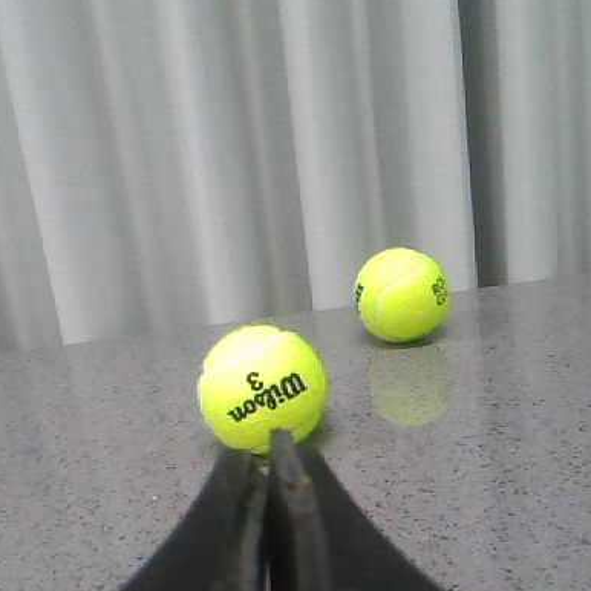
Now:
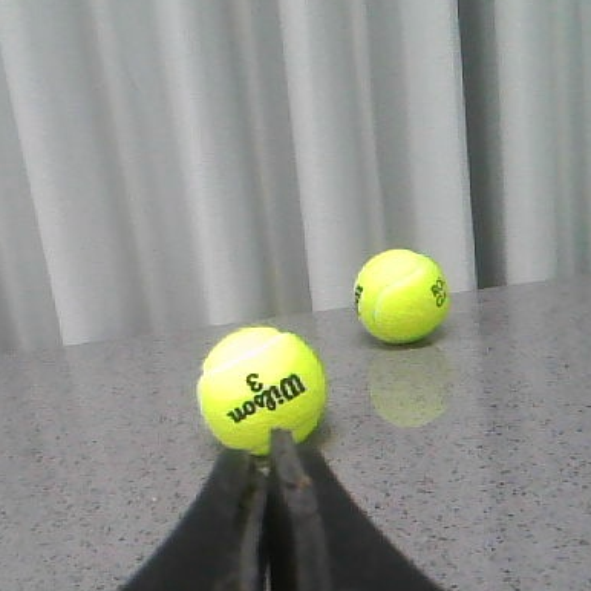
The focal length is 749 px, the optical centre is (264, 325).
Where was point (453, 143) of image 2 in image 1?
[454, 141]
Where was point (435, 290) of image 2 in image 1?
[436, 288]
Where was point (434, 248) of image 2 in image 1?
[434, 247]
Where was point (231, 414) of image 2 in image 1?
[232, 413]
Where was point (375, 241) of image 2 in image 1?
[376, 240]
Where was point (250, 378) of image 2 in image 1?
[250, 377]
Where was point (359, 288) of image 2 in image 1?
[359, 287]
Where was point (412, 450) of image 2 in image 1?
[413, 449]
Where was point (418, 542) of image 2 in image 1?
[419, 541]
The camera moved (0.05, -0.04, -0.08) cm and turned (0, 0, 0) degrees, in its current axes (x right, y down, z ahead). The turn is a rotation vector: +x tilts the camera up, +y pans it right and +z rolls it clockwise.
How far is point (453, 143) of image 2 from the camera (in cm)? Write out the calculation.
Match in image 1: (454, 141)
Lens distortion: small
With the camera's turn undone = (454, 141) rotated by (0, 0, 0) degrees = (454, 141)
Disparity in y = 141 - 143 = -2 px, too small to triangulate
Depth by eye ≈ 63.0 cm
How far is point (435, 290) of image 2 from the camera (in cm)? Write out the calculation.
Match in image 1: (436, 288)
Lens distortion: small
With the camera's turn undone = (436, 288) rotated by (0, 0, 0) degrees = (436, 288)
Disparity in y = 288 - 290 = -2 px, too small to triangulate
Depth by eye ≈ 52.2 cm
